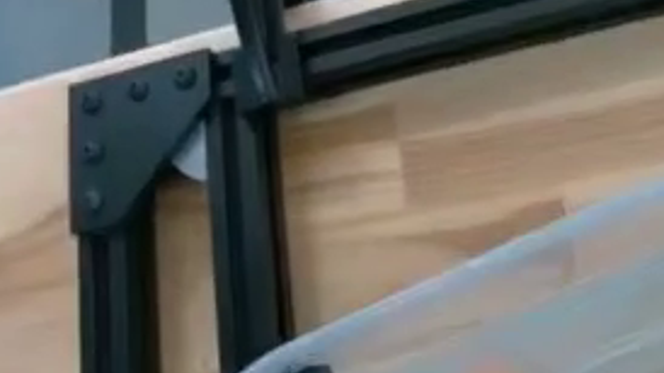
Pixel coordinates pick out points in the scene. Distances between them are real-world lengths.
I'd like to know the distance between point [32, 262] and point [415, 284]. roughly 15.9 cm
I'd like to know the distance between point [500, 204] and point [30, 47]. roughly 146.3 cm
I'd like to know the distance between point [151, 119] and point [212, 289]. roughly 6.7 cm
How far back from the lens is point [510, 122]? roughly 27.7 cm
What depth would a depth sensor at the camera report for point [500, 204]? roughly 27.0 cm
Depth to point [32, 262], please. roughly 33.4 cm
